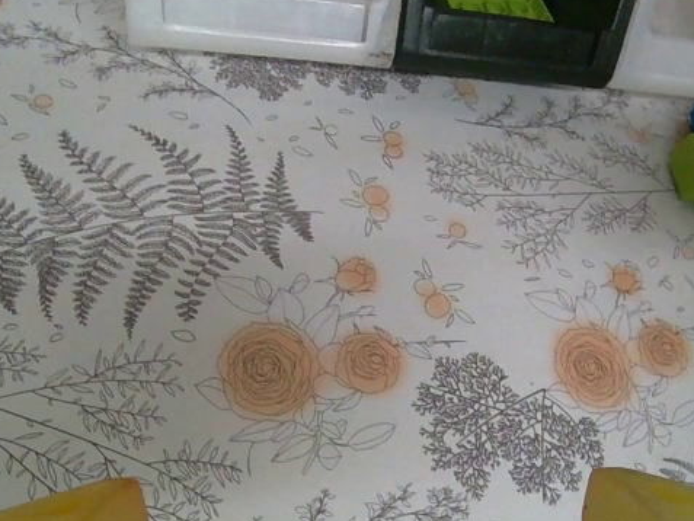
Of the black bin at column 509, row 54 and point column 322, row 453, which lies nearer to the camera? Point column 322, row 453 is nearer the lens.
Of point column 569, row 184 and point column 51, row 216, which lies nearer to the camera? Point column 51, row 216 is nearer the lens.
Of point column 217, row 382 and point column 163, row 141, which lies nearer to the camera? Point column 217, row 382 is nearer the lens.
Give an estimate of the distance between point column 217, row 382 and the black bin at column 509, row 54. Straight line: 8.4 inches.
